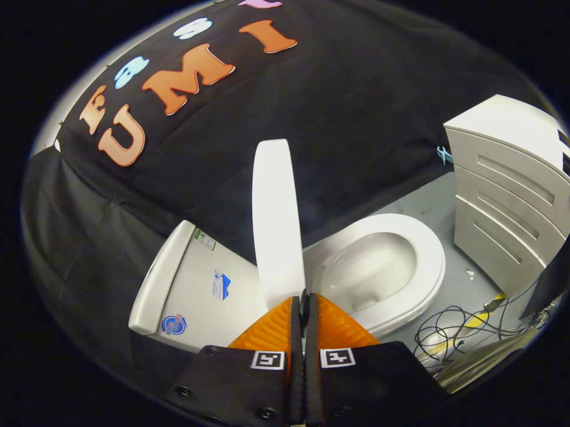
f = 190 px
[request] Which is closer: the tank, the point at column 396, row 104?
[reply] tank
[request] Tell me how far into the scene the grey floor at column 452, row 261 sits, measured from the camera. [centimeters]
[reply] 56.2
